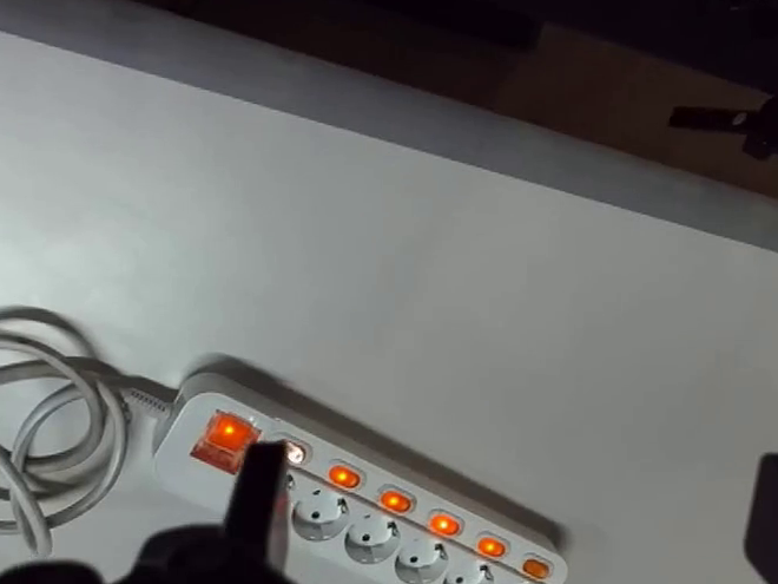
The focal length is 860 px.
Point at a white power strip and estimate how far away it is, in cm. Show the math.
Position in the image: (386, 523)
Opposite edges: (334, 564), (385, 455)
Apparent size = sqrt((385 - 334)**2 + (564 - 455)**2) = 120 px
True size ~ 8.4 cm
Distance = focal length * true size / apparent size = 860 * 8.4 / 120 = 60.2 cm
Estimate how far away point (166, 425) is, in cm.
53.3
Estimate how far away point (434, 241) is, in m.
0.56
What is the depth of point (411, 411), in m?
0.60
